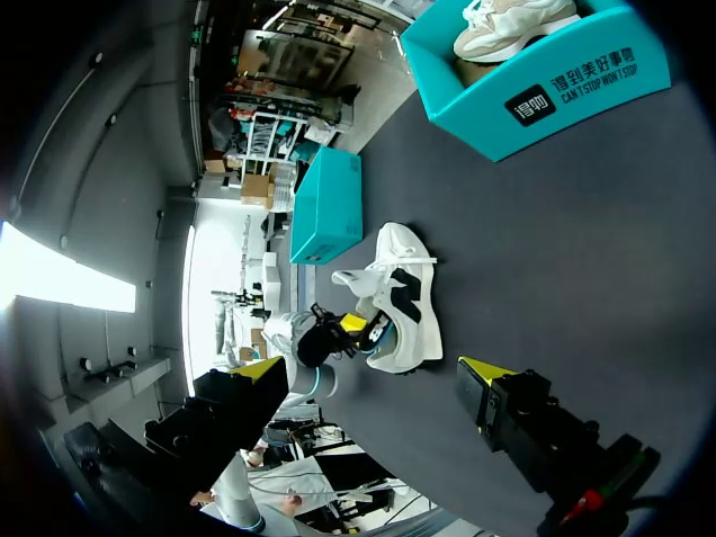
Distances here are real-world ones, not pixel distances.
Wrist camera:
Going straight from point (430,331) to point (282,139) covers 391.6 cm.
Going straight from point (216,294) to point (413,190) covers 172.9 cm.
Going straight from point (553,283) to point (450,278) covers 17.9 cm.
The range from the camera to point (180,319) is 364.8 cm.
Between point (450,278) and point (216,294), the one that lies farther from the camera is point (216,294).
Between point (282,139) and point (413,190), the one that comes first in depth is point (413,190).
